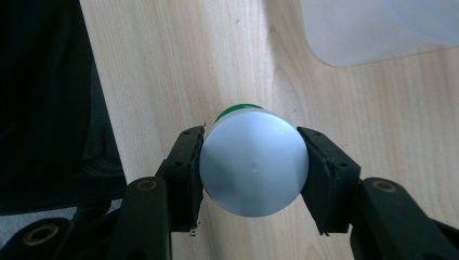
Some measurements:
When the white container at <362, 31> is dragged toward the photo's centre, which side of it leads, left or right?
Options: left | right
left

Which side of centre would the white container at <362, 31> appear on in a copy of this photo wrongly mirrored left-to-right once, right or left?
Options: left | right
left

